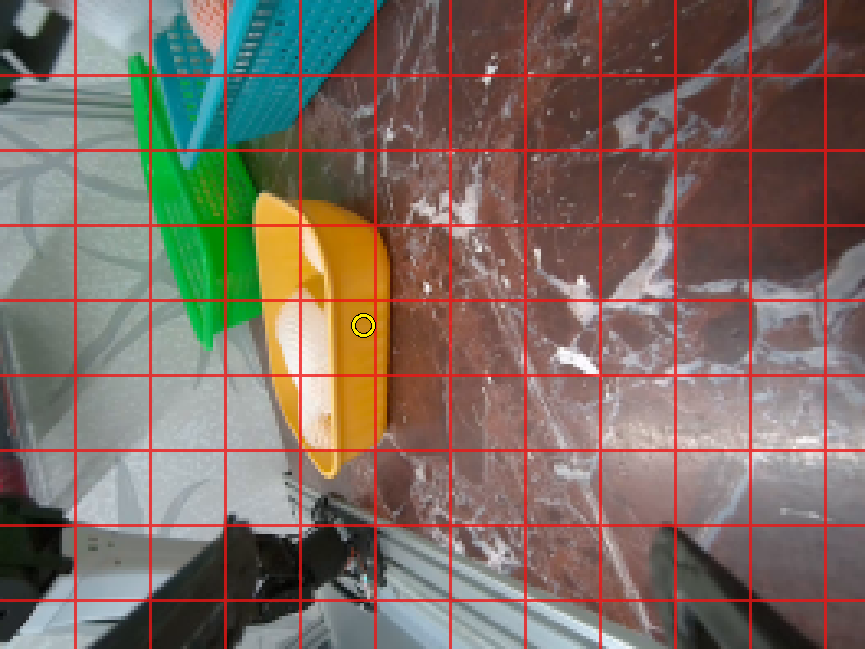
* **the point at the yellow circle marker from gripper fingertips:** 24.8 cm
